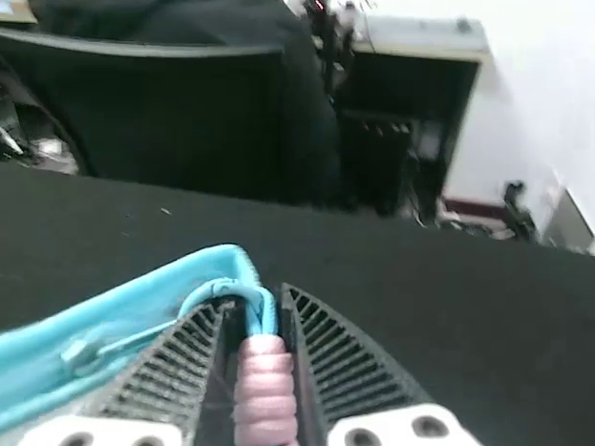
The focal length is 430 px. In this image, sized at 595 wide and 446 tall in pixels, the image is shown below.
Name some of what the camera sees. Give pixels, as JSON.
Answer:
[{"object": "white wall", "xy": [557, 82]}]

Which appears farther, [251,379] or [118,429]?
[251,379]

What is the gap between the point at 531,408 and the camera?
0.931 feet

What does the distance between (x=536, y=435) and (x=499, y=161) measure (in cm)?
132.4

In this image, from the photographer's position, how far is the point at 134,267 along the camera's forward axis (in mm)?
387

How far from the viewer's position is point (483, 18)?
130.0 centimetres

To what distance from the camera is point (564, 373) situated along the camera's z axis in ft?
0.998

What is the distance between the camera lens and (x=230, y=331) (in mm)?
121

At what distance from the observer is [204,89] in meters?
0.602

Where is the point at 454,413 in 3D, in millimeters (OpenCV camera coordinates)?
(103, 125, 281)

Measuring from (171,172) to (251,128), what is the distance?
15.3 cm

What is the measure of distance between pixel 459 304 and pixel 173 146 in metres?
0.490

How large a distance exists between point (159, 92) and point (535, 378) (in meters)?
0.545

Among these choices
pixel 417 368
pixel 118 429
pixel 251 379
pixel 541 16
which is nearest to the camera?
pixel 118 429

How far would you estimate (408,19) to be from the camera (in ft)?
4.636

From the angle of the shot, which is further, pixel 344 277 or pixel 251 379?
pixel 344 277

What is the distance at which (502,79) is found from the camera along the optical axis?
1323 millimetres

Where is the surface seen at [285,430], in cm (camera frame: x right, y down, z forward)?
(-0.3, 5.3, 11.0)
